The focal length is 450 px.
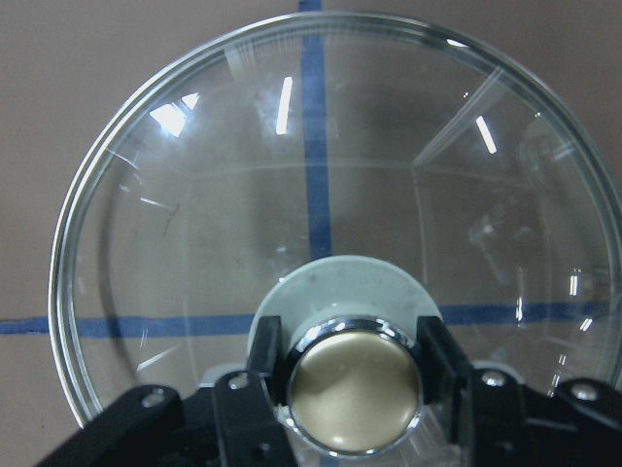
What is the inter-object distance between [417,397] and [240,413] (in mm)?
58

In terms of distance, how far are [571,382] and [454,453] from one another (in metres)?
0.12

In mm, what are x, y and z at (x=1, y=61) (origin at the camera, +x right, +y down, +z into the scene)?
(-142, -79, 204)

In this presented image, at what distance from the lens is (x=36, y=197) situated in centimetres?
21.2

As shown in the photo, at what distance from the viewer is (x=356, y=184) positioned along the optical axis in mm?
213

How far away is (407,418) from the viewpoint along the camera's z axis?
0.437ft

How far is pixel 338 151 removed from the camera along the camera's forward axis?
0.21m

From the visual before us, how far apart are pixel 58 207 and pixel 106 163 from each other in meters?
0.04

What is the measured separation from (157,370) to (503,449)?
0.18 metres

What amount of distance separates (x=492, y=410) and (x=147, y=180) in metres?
0.18

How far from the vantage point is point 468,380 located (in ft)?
0.36

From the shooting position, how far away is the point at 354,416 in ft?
0.44

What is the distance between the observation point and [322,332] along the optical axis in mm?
134

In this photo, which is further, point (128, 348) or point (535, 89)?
point (128, 348)

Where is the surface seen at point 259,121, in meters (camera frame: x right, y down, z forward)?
(-0.025, -0.053, 0.209)

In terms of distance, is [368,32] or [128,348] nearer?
[368,32]

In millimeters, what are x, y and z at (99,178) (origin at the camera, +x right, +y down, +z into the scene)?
(-94, -25, 198)

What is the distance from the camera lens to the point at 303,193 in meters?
0.21

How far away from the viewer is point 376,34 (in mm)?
200

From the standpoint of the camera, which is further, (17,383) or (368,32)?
(17,383)

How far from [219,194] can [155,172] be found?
1.24 inches
